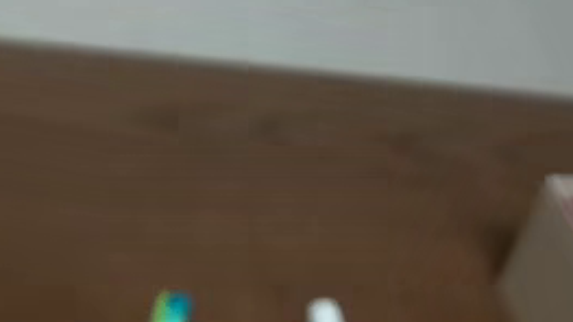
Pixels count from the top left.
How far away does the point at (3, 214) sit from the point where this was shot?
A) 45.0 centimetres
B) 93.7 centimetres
A) 45.0 centimetres
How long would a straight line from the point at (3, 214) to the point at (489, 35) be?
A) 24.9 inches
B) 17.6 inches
B) 17.6 inches
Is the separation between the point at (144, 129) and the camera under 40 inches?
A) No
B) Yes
B) Yes
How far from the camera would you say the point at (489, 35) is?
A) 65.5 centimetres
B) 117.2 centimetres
A) 65.5 centimetres
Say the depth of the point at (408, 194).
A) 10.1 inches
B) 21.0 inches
B) 21.0 inches
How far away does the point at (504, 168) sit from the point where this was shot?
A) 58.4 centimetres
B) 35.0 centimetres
A) 58.4 centimetres
